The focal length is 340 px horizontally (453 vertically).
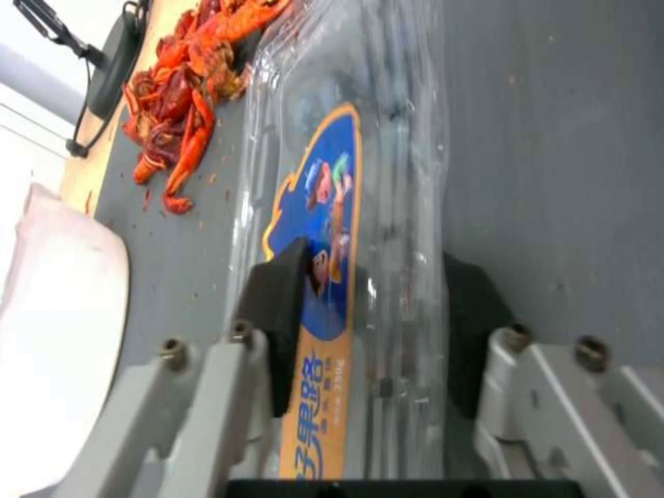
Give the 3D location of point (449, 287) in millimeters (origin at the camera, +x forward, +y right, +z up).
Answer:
(100, 35, -8)

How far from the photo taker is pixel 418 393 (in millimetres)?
122

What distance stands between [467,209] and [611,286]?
0.159 ft

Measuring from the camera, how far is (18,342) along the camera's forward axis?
23.7 centimetres

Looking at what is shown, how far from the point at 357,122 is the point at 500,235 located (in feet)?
0.214

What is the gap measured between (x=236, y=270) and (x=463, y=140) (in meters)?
0.142

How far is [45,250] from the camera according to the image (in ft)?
0.848

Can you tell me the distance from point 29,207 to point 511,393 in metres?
0.339

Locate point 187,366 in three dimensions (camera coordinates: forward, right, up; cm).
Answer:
(8.6, -3.7, -2.2)

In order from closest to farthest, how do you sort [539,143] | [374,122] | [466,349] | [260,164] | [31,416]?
[466,349] < [539,143] < [374,122] < [260,164] < [31,416]

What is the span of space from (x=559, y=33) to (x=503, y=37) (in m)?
0.021

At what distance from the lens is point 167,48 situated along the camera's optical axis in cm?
34.6

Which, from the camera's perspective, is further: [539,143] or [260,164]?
[260,164]

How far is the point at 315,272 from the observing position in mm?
135

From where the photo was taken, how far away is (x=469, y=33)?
5.83 inches

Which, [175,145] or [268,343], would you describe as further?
[175,145]

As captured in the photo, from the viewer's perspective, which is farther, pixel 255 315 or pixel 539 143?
pixel 539 143

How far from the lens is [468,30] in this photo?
149 mm

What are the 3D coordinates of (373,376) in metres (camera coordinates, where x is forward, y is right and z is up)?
(0.128, 0.015, -0.035)

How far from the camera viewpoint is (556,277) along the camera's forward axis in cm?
10.6

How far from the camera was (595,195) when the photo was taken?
105 mm

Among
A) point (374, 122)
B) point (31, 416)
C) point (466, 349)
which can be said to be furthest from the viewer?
point (31, 416)

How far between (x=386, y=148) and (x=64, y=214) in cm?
29.8
